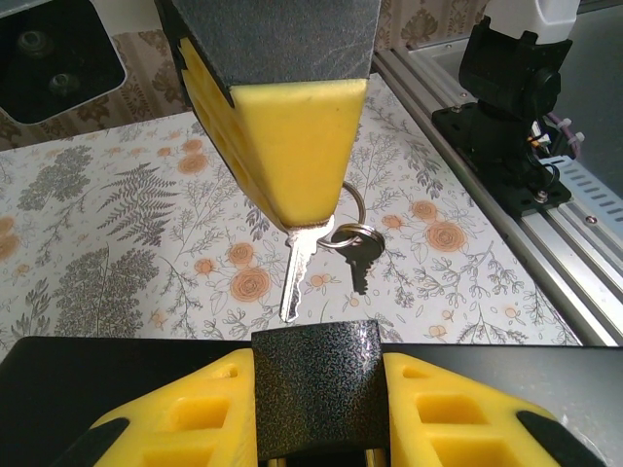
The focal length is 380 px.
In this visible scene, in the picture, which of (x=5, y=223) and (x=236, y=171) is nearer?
(x=236, y=171)

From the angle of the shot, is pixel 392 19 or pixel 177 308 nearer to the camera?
pixel 177 308

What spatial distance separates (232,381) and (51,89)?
11.8 centimetres

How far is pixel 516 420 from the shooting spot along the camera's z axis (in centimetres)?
6.4

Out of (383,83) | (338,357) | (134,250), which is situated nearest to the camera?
(338,357)

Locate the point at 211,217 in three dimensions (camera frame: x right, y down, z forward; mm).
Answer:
(-118, -19, 434)

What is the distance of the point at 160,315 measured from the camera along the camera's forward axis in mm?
356

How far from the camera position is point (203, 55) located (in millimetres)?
91

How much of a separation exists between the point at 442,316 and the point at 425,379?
0.27 m

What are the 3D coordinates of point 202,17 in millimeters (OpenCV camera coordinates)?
(-27, -53, 91)

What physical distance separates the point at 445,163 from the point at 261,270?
0.845 feet

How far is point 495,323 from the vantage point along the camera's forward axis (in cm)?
32.3

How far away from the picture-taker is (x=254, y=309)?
352 millimetres

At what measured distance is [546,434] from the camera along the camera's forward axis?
2.38 inches

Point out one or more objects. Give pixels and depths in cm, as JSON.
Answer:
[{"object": "silver key", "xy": [294, 277], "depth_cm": 10.0}, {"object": "padlock", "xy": [316, 389], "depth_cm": 8.3}, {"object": "aluminium rail", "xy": [545, 229], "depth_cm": 38.4}]

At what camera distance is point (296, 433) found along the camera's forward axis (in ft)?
0.26

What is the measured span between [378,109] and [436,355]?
48.8 centimetres

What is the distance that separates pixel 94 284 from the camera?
1.271 feet
